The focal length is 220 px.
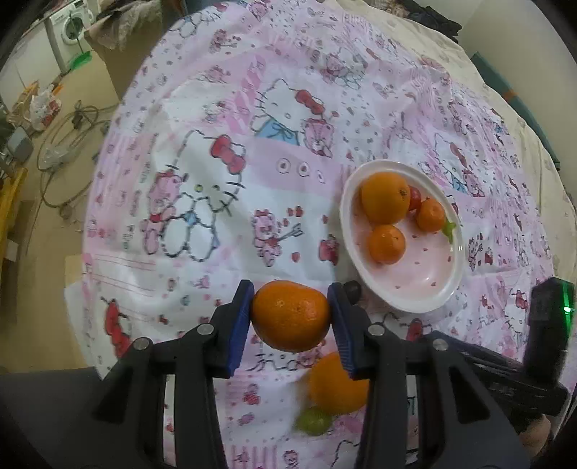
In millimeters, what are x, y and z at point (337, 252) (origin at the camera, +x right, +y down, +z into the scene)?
(49, 21, 225)

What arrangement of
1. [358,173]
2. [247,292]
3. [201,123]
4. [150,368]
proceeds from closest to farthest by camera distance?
[150,368] → [247,292] → [201,123] → [358,173]

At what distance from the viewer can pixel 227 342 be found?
7.1 cm

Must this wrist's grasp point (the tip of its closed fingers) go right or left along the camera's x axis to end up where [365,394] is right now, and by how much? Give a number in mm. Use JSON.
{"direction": "right", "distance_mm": 64}

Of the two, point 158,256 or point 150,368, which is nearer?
point 150,368

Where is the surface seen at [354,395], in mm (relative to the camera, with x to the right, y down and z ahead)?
(53, 135, 141)

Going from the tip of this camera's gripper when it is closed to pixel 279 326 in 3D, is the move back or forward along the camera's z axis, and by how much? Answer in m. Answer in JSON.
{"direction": "back", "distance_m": 0.036}

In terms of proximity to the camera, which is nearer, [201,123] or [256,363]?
[256,363]

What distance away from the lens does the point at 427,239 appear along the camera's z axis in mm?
266

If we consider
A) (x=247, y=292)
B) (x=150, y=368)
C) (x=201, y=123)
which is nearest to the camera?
(x=150, y=368)

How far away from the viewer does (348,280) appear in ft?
0.73

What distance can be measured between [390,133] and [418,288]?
0.23m

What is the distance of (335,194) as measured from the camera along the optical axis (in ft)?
0.81

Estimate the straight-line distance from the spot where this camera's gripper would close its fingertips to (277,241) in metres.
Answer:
0.08

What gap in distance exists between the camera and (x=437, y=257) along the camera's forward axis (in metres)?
0.26

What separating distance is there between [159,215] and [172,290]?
0.07 m

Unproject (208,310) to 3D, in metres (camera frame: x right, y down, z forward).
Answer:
(-0.068, 0.066, 0.170)

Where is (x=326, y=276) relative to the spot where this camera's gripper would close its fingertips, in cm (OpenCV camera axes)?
(3.6, 0.9, 8.5)

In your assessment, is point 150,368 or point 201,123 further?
point 201,123

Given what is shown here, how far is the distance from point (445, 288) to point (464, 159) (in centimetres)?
29.8

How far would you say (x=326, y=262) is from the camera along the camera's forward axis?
0.22m

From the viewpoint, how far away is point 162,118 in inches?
8.30

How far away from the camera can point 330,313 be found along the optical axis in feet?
0.34

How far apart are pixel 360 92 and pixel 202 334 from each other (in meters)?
0.41

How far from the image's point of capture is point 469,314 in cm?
22.8

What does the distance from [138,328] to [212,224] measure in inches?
4.67

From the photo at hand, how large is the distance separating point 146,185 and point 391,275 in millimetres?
287
